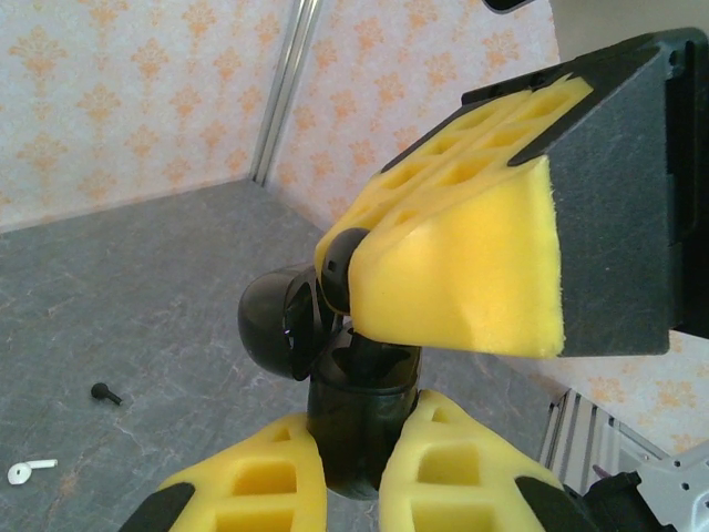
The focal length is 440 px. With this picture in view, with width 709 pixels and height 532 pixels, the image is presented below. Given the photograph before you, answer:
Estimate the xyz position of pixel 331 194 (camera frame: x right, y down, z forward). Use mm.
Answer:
(-35, -145, 874)

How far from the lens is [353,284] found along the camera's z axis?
0.07 metres

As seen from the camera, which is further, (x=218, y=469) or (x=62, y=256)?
(x=62, y=256)

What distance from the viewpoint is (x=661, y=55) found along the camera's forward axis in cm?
7.4

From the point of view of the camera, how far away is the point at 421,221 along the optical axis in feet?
0.23

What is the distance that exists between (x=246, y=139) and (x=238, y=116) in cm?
6.1

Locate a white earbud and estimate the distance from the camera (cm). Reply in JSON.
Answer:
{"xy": [18, 474], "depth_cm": 35.7}

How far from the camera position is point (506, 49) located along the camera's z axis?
24.76 inches

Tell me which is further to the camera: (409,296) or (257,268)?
(257,268)

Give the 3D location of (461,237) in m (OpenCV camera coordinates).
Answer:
(0.017, -0.005, 0.068)

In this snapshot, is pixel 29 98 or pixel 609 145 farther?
pixel 29 98

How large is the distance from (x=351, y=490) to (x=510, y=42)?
2.278 ft

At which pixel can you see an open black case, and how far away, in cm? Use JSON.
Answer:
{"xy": [352, 438], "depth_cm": 7.7}

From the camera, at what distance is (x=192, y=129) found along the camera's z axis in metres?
0.73

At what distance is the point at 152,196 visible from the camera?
73.4cm

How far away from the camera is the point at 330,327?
89 millimetres

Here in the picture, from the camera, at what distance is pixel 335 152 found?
837 mm

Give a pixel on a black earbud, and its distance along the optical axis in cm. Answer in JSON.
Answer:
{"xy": [341, 269], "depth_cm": 7.7}

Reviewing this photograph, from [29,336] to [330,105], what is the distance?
596 mm

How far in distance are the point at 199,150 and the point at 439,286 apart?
2.586ft
